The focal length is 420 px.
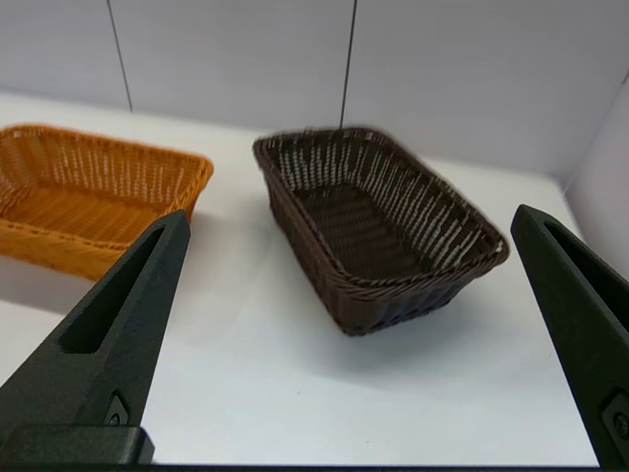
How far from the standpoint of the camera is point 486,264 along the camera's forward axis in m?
0.378

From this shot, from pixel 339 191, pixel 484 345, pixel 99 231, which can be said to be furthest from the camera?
pixel 339 191

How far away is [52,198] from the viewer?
0.558 meters

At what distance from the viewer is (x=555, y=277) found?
101mm

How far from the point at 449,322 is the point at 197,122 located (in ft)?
1.873

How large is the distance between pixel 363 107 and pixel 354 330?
1.368 ft

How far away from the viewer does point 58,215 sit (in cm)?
53.5

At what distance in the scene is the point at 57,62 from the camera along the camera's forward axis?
0.761 m

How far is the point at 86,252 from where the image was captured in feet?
1.261

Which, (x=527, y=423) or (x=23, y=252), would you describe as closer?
(x=527, y=423)

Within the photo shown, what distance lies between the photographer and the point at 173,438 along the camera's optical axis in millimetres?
332

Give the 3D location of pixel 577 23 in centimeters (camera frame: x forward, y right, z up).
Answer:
(55.2, 34.3, 27.7)

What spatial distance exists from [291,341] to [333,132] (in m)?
0.290

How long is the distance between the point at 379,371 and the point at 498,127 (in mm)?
460

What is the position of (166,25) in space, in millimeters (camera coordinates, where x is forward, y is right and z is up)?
(672, -236, 335)

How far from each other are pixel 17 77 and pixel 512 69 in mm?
877

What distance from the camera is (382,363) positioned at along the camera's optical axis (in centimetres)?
39.5

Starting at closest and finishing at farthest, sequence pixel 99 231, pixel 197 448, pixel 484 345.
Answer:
pixel 197 448 → pixel 484 345 → pixel 99 231

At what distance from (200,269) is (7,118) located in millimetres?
558

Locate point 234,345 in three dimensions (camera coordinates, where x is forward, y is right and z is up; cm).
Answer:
(40.4, -7.7, -10.5)

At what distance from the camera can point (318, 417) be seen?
0.351 m

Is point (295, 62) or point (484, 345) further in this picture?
point (295, 62)

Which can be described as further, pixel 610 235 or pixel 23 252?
pixel 610 235
